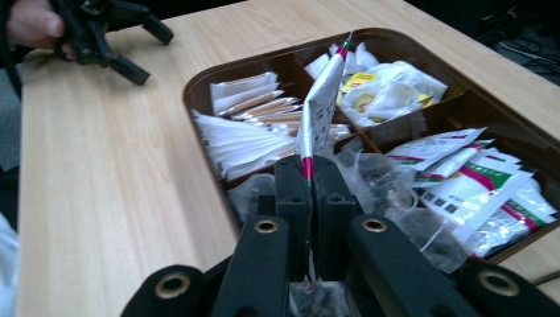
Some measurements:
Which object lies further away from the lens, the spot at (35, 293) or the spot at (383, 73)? the spot at (383, 73)
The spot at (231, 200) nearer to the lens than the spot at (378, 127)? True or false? true
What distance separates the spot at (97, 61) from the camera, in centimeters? 32.2 centimetres
